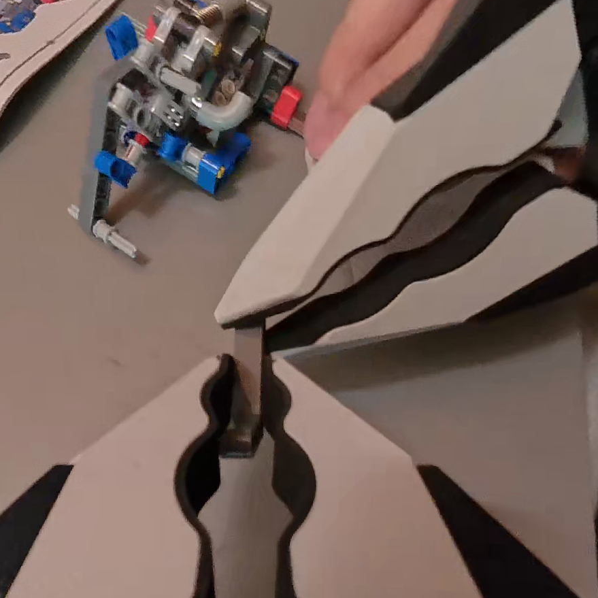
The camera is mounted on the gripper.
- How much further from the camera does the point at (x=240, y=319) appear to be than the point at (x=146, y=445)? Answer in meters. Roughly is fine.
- 0.06 m
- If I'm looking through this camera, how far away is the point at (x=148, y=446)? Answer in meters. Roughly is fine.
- 0.09 m
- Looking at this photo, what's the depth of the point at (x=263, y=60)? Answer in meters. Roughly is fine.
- 0.26 m
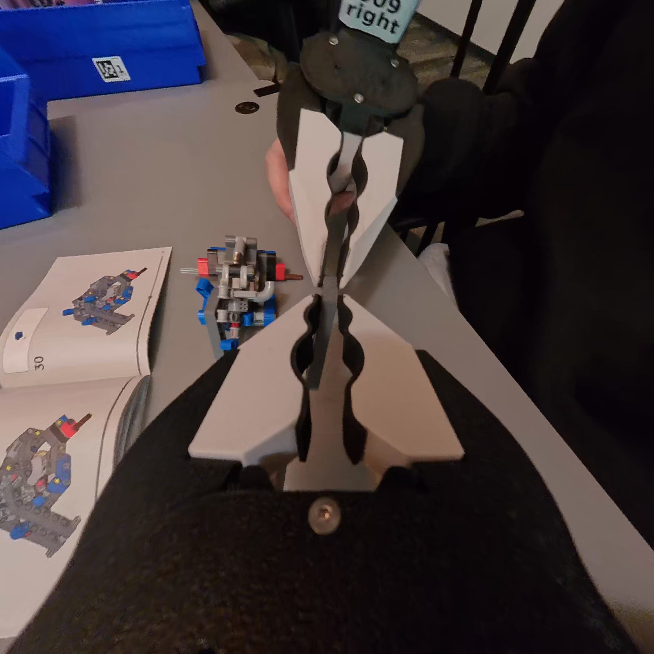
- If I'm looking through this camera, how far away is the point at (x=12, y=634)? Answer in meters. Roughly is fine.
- 0.14 m
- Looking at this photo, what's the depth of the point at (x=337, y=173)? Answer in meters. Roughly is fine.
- 0.19 m
